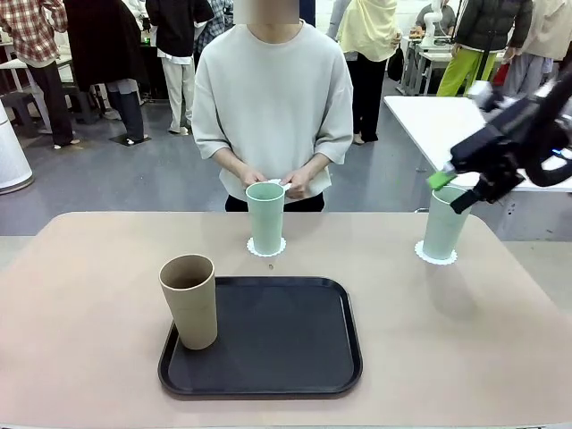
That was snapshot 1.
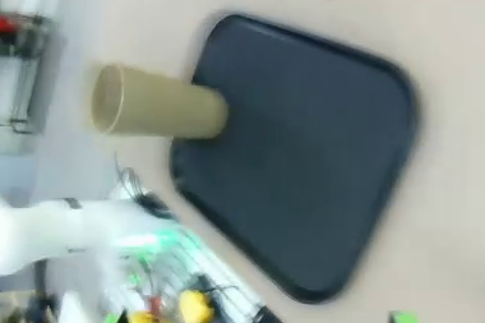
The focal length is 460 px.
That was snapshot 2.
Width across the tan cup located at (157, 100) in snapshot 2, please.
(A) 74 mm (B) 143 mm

A

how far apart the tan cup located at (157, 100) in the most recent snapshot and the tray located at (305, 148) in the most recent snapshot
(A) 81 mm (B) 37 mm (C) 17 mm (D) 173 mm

D

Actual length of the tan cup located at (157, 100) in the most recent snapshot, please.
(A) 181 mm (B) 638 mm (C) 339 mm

A

